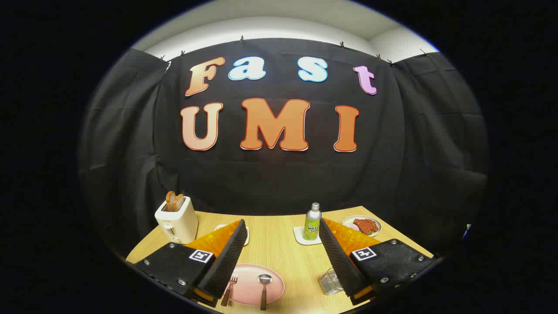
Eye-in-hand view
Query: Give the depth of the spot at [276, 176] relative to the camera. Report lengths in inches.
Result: Its depth is about 29.6 inches.
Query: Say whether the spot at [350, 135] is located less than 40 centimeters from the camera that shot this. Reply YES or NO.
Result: NO.
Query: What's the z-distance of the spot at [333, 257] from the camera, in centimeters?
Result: It's roughly 8.2 centimeters from the lens.
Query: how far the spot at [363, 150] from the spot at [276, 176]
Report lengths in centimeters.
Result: It's about 53.9 centimeters.
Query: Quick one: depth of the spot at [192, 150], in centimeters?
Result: Depth: 70.9 centimeters.
